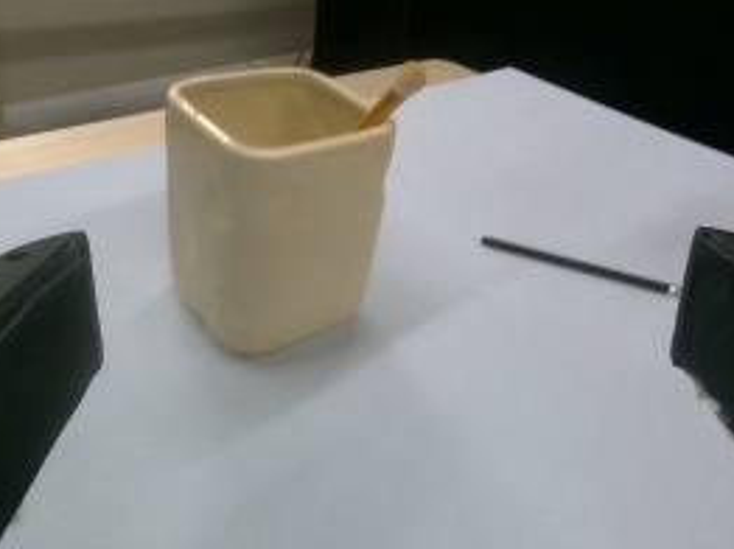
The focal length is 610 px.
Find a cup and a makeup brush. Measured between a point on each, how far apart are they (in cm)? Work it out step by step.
Cup: at (278, 172), depth ≈ 22.7 cm
Makeup brush: at (410, 79), depth ≈ 24.9 cm
Offset across the image ≈ 6.5 cm
Depth offset = 24.9 − 22.7 = 2.2 cm
Straight-line distance = √(offset across the image² + depth offset²) = √(6.5² + 2.2²) = 6.9 cm
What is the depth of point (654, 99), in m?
1.080
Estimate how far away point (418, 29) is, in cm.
153.6
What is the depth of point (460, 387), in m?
0.284
